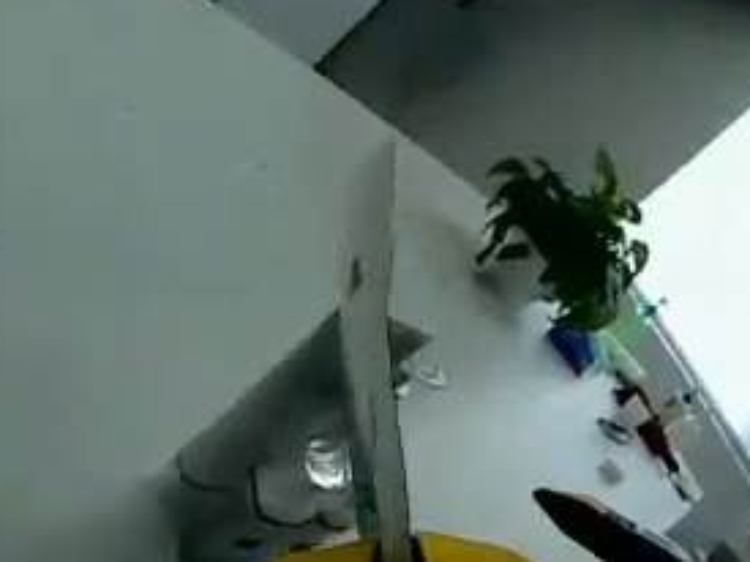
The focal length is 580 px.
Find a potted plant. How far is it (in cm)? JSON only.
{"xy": [549, 225], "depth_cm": 109.5}
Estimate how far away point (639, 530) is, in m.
0.30
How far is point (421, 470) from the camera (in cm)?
54.5
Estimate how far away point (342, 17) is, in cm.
328.8
